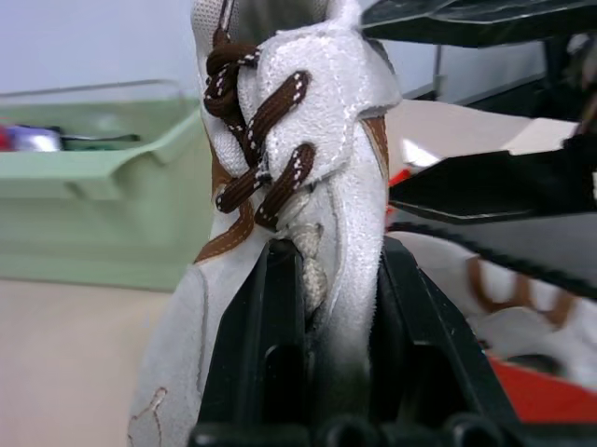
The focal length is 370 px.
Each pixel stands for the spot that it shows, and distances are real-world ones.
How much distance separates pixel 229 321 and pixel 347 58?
65mm

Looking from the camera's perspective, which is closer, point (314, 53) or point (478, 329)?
point (314, 53)

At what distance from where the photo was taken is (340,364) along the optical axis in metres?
0.068

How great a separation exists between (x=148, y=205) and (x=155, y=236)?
0.027 meters

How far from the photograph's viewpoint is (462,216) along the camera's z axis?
0.449ft

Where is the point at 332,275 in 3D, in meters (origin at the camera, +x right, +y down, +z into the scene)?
(0.007, 0.010, 0.072)

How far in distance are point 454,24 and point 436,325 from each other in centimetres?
7.0

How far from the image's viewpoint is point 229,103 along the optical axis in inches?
3.69

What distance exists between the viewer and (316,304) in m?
0.071

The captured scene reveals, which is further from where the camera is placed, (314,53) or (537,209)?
(537,209)

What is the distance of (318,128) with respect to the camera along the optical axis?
0.266 ft

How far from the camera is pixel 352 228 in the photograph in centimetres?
7.3

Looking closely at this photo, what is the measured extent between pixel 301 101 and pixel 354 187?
2.3cm

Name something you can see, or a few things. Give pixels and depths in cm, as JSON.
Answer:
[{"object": "white shoe", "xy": [308, 139], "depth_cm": 8.1}]

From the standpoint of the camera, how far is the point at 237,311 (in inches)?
2.58

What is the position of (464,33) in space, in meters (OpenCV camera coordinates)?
(0.040, -0.045, 0.086)

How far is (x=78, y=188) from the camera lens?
239 mm

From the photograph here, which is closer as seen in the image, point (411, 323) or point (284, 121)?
point (411, 323)
